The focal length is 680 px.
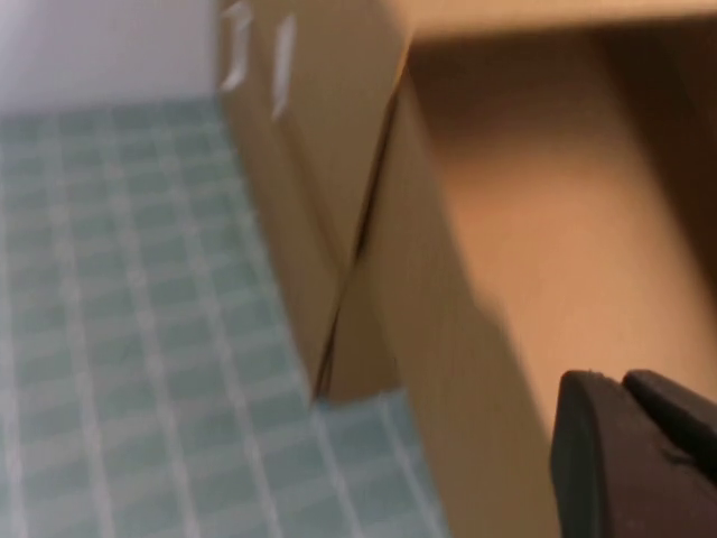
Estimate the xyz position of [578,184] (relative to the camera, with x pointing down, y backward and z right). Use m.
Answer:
(-0.051, -0.372, 0.124)

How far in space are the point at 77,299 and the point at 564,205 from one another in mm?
351

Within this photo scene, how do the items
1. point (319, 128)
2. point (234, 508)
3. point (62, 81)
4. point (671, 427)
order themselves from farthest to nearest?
point (62, 81) > point (234, 508) > point (319, 128) > point (671, 427)

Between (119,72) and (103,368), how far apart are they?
286 mm

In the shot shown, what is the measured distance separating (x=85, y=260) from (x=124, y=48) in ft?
0.66

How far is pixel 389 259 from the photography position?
331mm

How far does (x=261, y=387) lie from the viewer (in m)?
0.48

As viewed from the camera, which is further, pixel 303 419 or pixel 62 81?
pixel 62 81

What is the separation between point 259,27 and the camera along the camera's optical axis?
18.54 inches

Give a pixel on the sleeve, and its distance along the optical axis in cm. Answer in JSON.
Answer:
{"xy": [301, 136], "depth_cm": 40.7}

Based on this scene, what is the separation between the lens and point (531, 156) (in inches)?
14.40

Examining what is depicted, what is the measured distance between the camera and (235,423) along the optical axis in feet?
1.52

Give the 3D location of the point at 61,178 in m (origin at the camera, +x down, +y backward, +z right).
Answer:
(-0.084, -0.578, -0.245)

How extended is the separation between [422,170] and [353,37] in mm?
79

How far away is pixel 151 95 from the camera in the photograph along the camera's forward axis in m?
0.64

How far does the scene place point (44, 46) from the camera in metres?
0.57

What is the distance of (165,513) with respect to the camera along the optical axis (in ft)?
1.39

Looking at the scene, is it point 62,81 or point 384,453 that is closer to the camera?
point 384,453
